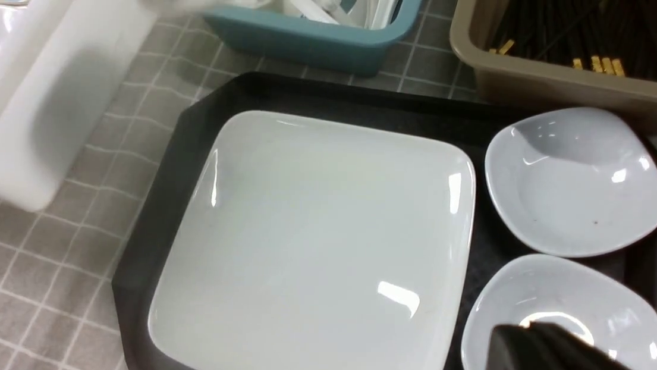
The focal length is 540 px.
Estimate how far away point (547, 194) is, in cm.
45.5
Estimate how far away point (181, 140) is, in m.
0.491
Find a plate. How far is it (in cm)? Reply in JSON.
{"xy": [304, 308], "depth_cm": 43.8}
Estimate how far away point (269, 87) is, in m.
0.527
